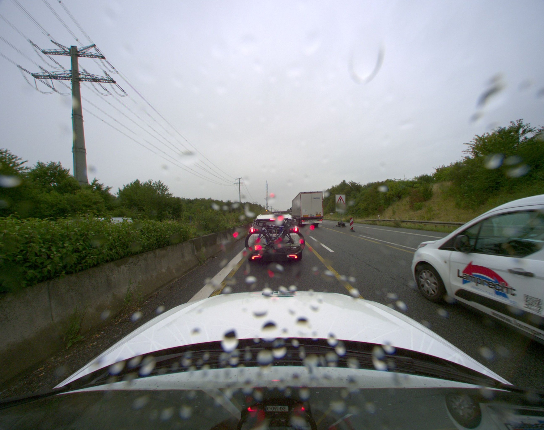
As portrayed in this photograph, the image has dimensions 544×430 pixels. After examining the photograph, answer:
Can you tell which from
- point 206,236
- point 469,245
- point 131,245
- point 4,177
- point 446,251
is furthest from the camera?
point 4,177

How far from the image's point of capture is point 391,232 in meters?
15.7

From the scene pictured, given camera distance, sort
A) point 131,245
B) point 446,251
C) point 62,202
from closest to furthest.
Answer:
point 446,251, point 131,245, point 62,202

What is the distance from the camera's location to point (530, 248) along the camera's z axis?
235 cm

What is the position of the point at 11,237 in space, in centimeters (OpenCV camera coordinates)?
(-286, 25, 220)

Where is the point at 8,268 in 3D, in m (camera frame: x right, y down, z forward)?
(-2.67, 0.54, 2.03)

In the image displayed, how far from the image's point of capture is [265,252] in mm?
5629

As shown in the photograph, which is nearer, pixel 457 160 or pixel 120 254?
pixel 120 254

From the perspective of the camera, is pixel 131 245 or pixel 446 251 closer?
pixel 446 251

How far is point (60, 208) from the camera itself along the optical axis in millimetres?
22193

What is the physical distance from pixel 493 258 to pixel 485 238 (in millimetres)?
290

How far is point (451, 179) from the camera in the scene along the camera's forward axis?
2427 centimetres

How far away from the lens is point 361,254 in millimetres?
7535

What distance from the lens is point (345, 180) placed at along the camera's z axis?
6624cm

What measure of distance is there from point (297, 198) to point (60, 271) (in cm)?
2428

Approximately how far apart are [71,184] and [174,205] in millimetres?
18115

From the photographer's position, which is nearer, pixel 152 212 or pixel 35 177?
pixel 35 177

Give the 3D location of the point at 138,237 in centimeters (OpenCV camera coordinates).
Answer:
(-258, 44, 382)

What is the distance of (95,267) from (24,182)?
26.5 meters

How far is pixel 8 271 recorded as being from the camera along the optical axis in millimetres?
2070

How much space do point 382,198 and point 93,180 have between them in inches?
2034

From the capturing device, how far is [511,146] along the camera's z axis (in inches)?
709

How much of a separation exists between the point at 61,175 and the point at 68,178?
43.3 inches
